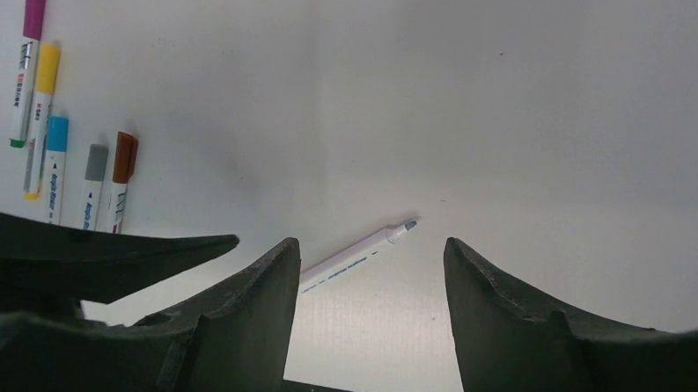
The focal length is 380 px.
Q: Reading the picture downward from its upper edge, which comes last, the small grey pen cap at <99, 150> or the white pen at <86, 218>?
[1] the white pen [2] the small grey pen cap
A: 1
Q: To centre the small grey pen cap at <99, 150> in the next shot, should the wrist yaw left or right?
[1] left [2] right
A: 1
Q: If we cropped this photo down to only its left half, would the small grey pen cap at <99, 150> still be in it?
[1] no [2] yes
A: 2
